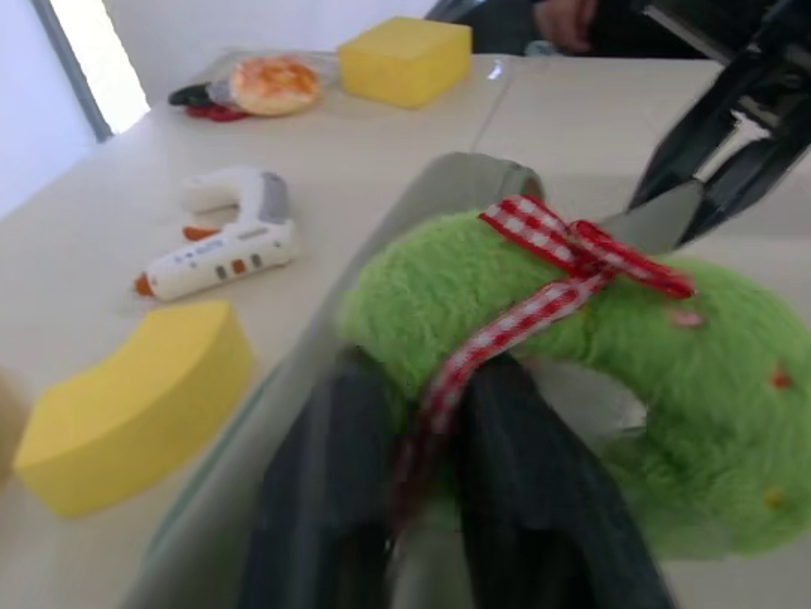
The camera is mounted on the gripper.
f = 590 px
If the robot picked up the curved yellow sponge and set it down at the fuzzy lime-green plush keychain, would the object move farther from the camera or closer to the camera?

closer

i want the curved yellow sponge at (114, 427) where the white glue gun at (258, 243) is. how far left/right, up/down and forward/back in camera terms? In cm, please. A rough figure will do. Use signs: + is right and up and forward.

+5, +10, +12

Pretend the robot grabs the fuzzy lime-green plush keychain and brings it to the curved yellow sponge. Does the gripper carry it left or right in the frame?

left

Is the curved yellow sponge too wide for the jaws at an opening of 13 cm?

no

